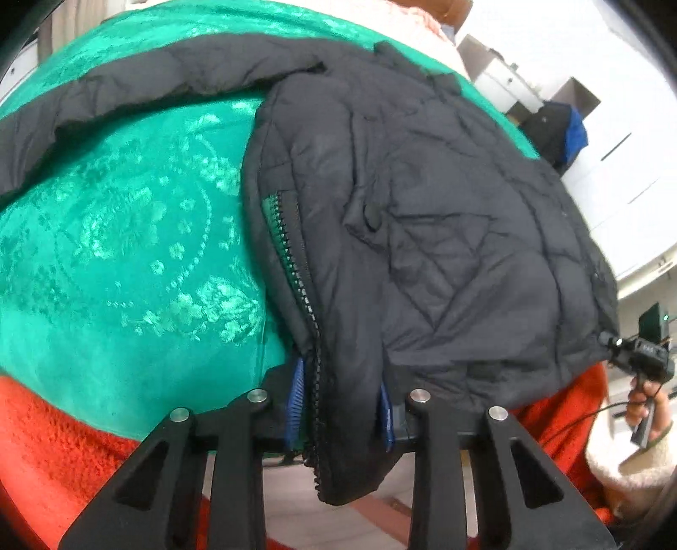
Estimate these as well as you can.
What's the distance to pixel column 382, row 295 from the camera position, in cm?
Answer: 13.5 cm
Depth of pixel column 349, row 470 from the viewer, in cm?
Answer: 8.5 cm
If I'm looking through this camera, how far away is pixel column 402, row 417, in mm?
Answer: 69 mm
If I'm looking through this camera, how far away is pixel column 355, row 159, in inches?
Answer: 6.1 in
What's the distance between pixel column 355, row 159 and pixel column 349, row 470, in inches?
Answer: 6.7 in
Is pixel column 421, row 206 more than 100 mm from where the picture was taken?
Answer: yep
